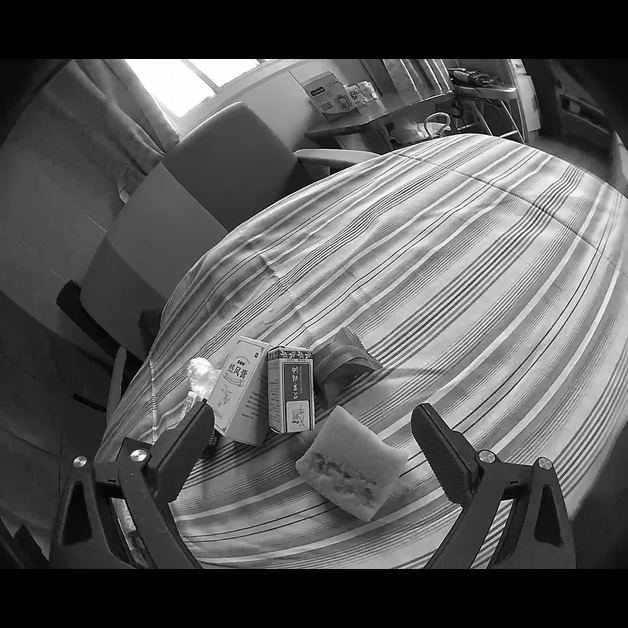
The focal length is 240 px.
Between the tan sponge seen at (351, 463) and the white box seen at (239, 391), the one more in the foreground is the tan sponge.
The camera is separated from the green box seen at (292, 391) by 190 mm.
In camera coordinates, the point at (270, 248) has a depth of 375 mm.
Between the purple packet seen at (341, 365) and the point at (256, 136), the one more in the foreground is the purple packet seen at (341, 365).
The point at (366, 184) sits 350 mm from the camera.
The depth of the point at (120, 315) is 825 mm.
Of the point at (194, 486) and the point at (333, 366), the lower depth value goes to the point at (333, 366).
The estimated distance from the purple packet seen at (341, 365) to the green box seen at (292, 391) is 44 mm.
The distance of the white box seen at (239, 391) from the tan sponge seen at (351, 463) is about 118 mm.
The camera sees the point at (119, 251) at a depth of 693 mm.
